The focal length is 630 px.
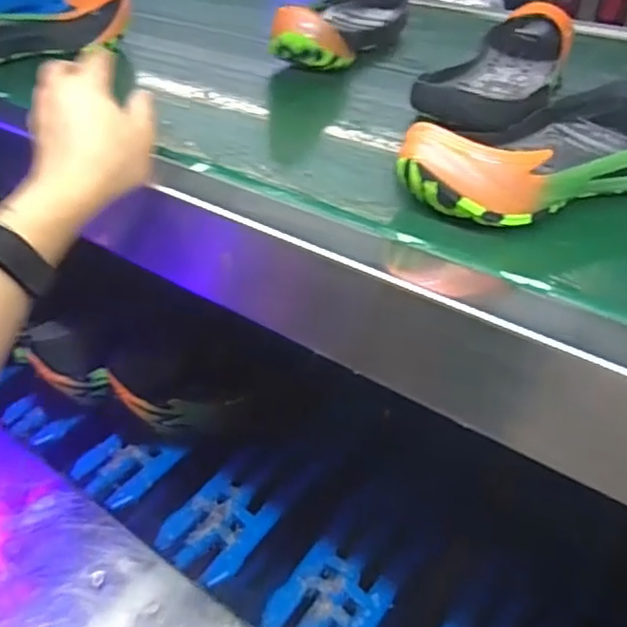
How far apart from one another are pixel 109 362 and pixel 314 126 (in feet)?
1.226

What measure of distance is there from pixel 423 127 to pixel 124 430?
1.901 feet

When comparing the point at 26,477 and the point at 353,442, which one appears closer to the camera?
the point at 26,477

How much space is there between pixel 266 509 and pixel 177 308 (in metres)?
0.255

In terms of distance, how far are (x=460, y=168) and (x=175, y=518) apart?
515mm

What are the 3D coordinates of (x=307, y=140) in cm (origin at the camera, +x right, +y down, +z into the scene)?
(-1.1, -19.5, 69.7)

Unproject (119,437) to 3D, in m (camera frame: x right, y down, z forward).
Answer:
(-0.253, 0.157, 0.791)

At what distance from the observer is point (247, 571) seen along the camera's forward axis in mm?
885

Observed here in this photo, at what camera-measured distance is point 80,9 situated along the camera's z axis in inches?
28.60

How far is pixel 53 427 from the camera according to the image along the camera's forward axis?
791mm

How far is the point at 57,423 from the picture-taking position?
0.799m

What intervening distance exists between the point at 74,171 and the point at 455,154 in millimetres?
239

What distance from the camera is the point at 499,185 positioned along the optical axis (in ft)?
1.282

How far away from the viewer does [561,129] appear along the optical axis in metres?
0.523

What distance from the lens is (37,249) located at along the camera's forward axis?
37.2 centimetres

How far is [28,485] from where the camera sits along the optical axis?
26.62 inches

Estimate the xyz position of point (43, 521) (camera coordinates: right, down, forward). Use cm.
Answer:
(-28.8, 21.8, 64.4)

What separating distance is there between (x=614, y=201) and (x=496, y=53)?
29.5cm

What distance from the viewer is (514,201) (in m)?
0.403
